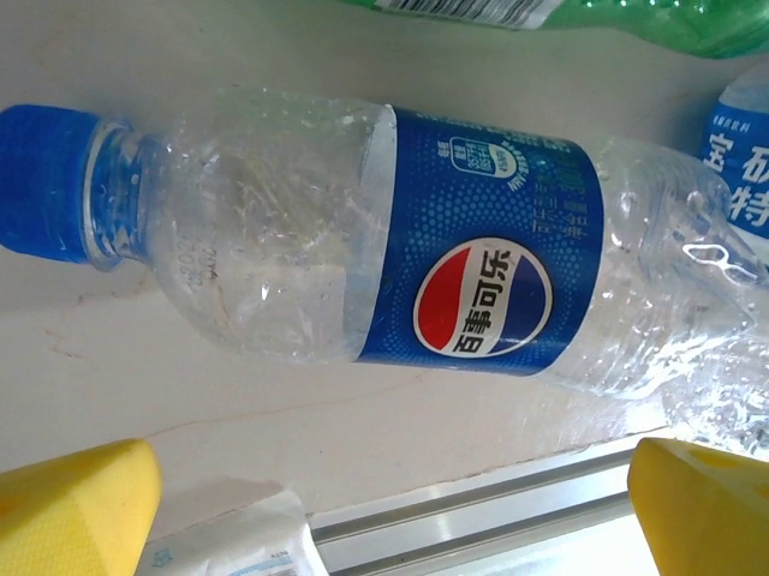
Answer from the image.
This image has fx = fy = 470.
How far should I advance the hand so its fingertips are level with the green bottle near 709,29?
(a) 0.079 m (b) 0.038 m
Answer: a
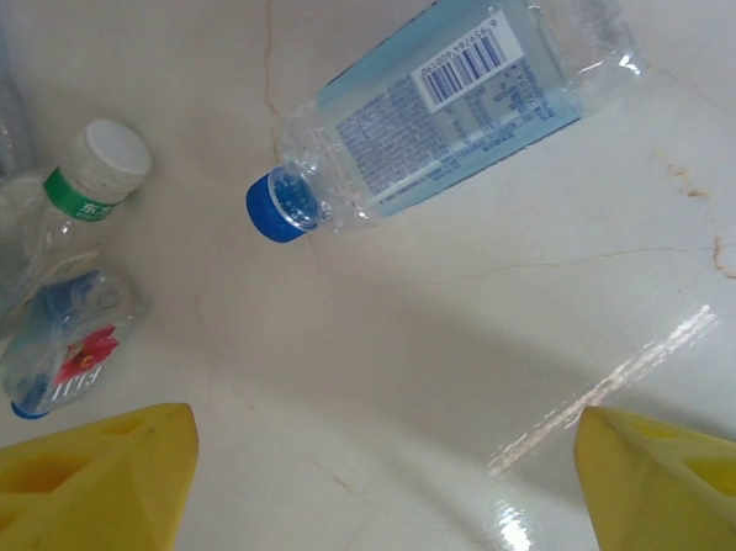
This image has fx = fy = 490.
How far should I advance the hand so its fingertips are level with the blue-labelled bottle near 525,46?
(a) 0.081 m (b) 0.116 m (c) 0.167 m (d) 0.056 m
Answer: a
